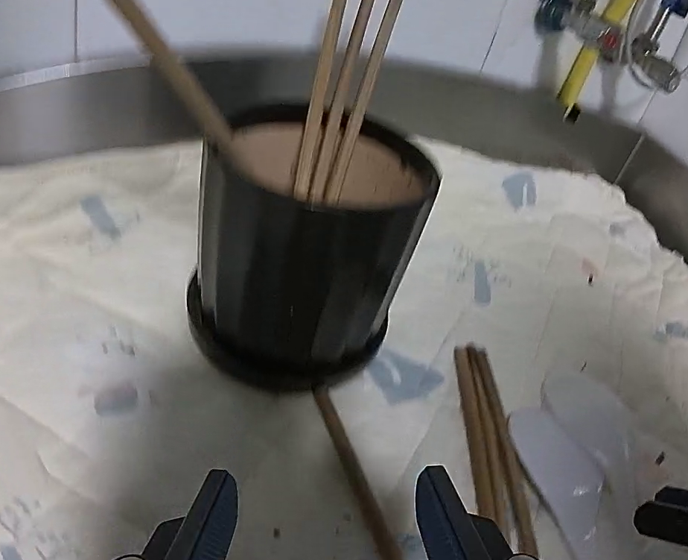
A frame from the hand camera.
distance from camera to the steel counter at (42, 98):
0.217 m
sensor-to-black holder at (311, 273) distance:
0.178 m
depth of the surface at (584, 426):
0.252 m
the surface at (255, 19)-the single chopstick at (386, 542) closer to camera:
The single chopstick at (386, 542)
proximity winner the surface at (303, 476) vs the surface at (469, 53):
The surface at (303, 476)
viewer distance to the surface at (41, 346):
0.204 m
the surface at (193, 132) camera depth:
0.286 m
